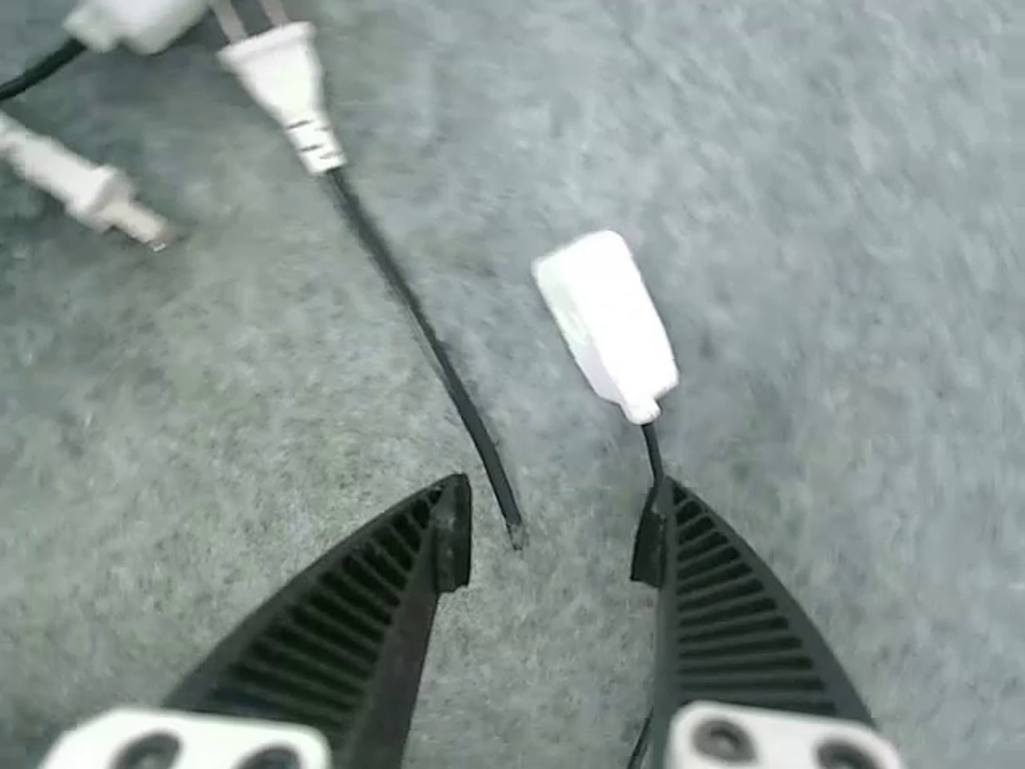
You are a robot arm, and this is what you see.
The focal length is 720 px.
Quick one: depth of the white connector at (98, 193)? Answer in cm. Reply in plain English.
The z-distance from the camera to the white connector at (98, 193) is 18.0 centimetres.
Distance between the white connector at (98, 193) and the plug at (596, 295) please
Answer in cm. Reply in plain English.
Taking depth into account, the white connector at (98, 193) and the plug at (596, 295) are 13.0 centimetres apart.
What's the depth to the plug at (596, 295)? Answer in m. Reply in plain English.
The plug at (596, 295) sits 0.204 metres from the camera.
